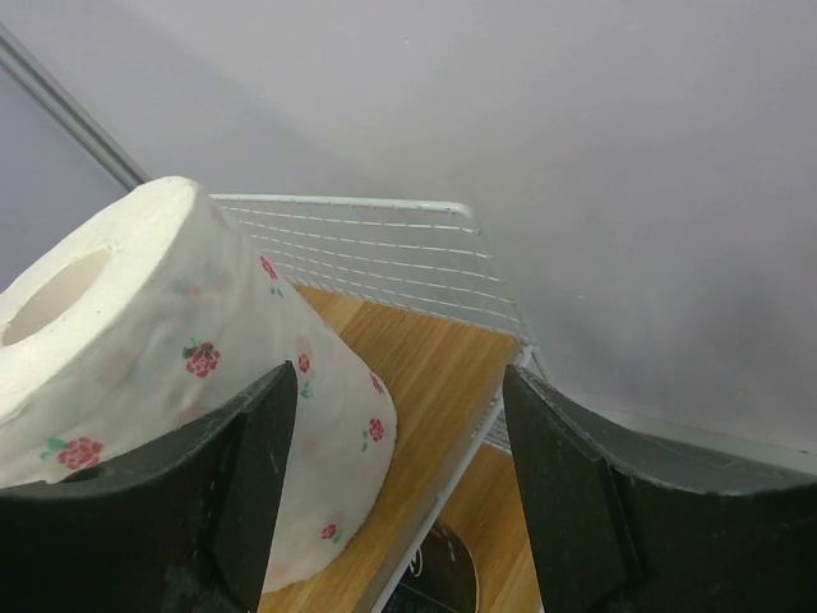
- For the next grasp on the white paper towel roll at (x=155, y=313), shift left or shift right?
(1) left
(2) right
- 1
